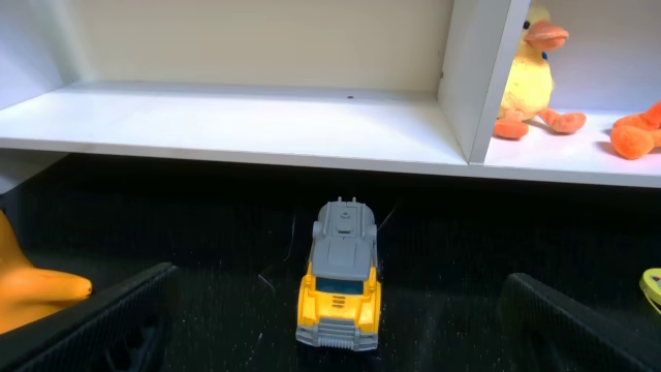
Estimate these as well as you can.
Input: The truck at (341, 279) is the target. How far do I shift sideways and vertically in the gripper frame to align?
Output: 0.5 centimeters right, 7.6 centimeters down
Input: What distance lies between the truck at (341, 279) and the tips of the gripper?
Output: about 12.3 centimeters
